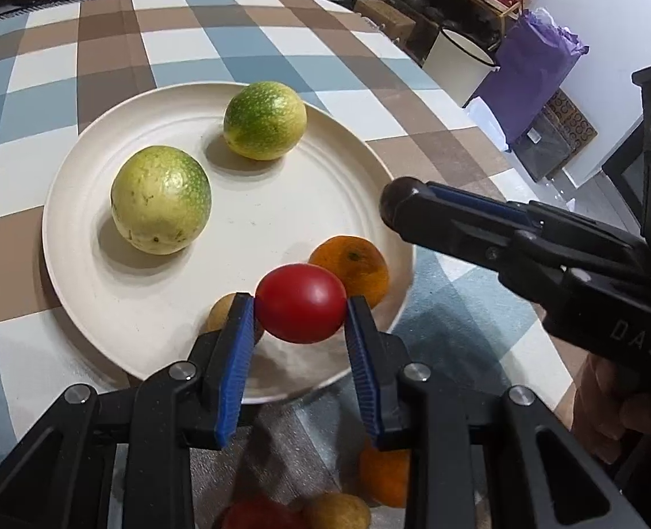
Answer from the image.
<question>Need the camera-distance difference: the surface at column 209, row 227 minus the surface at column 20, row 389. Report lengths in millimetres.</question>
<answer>73 mm</answer>
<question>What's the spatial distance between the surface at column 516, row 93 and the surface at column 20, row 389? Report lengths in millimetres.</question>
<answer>1490 mm</answer>
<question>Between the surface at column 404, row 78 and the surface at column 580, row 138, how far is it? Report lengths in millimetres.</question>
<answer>1250 mm</answer>
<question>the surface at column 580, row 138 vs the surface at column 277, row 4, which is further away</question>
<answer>The surface at column 580, row 138</answer>
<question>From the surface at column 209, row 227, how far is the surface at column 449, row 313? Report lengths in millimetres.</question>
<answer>154 mm</answer>
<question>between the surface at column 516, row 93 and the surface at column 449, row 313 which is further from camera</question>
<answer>The surface at column 516, row 93</answer>
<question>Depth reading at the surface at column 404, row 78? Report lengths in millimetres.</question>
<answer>356 mm</answer>
